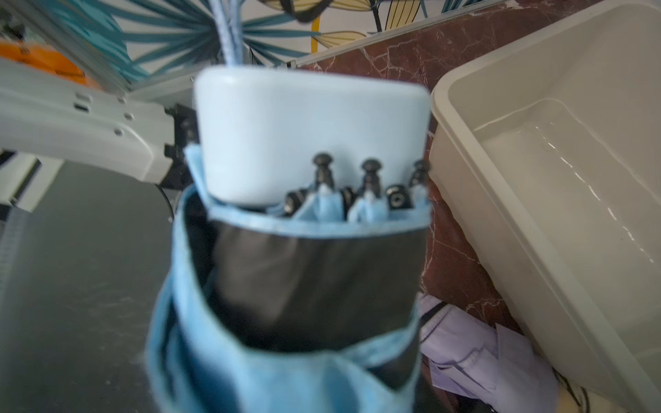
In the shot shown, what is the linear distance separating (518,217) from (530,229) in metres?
0.010

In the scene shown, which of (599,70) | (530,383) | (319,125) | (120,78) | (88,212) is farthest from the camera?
(120,78)

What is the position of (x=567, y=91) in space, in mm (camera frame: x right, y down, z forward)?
(280, -120, 266)

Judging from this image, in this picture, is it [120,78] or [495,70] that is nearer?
[495,70]

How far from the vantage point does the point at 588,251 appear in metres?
0.271

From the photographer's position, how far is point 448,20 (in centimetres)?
42.9

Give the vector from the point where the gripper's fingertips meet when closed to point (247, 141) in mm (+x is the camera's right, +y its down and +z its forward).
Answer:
(-18, -64, -43)

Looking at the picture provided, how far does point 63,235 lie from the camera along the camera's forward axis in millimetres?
417

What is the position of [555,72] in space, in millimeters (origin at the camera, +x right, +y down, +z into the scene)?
(263, -139, 264)

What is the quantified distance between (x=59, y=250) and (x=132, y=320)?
209 millimetres

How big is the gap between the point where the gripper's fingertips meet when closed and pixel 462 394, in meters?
0.225

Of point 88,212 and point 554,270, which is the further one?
point 88,212

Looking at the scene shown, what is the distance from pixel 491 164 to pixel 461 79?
0.088 metres

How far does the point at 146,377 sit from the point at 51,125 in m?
0.313

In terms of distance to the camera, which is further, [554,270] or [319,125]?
[554,270]

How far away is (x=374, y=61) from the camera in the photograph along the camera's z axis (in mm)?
428

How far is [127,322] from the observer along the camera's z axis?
0.347 m

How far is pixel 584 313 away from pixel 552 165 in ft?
0.788

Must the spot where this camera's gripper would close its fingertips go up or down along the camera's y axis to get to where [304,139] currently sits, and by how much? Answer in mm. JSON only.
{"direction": "up", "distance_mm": 65}

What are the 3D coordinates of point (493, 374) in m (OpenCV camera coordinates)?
(0.154, 0.145, 0.211)

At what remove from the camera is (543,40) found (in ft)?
0.716

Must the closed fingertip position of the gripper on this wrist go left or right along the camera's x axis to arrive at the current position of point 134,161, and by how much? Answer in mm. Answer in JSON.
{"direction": "left", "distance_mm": 178}

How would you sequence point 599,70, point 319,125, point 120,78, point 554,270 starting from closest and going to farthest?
1. point 319,125
2. point 554,270
3. point 599,70
4. point 120,78

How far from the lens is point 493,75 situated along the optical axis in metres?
0.235

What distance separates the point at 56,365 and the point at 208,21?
0.581 m

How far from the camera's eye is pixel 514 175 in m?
0.313

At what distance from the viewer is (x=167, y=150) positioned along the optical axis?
0.223 meters
